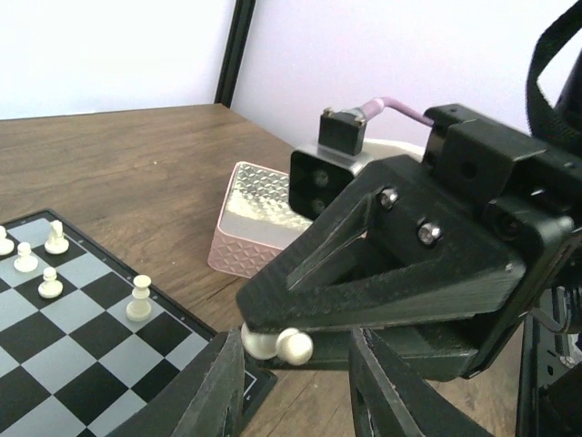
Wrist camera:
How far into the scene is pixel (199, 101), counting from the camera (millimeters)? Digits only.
815
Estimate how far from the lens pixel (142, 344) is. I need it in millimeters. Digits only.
269
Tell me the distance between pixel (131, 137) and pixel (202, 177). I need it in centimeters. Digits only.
14.0
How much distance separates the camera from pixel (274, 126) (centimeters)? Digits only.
81.8
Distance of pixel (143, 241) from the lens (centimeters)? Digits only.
38.2
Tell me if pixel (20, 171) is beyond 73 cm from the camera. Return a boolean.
false
